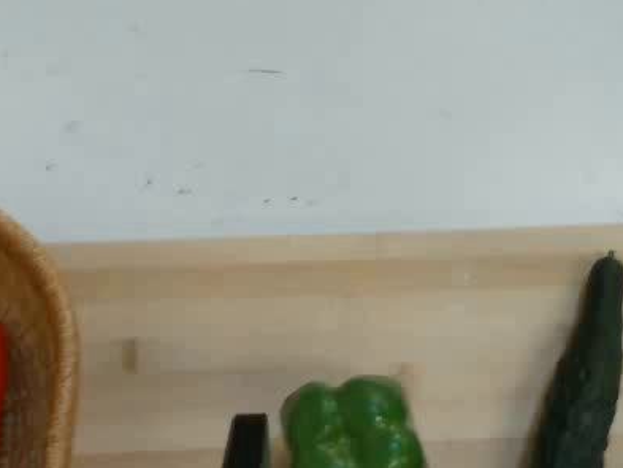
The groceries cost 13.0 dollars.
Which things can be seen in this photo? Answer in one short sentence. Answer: There is a green bell pepper, a dark cucumber, part of a woven basket, a wooden board, a white surface and a black gripper finger.
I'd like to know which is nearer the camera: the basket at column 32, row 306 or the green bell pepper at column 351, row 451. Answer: The green bell pepper
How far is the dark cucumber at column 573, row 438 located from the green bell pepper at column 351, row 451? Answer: 12.8 cm
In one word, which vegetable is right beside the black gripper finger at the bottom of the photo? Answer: Pepper
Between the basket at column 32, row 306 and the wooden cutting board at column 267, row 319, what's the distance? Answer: 12.6 cm
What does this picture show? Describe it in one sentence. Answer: A slightly blurry view from above shows a green bell pepper and a dark cucumber on a pale wooden board, with the edge of a woven basket at the left and a white surface beyond.
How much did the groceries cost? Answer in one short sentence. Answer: The groceries cost 13.0 dollars.
